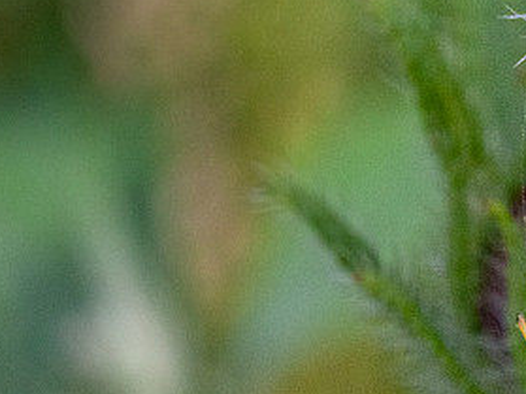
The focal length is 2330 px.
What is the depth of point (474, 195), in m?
0.08
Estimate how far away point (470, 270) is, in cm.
7.5
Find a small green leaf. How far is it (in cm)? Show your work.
Pixel: (447, 144)
Edges: (410, 4), (477, 321)
Apparent size = √((477 - 410)² + (321 - 4)²) = 324 px
True size ≈ 1.0 cm
Distance = focal length × true size / apparent size = 2330 × 1.0 / 324 = 7.2 cm
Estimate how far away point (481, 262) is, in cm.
7.6
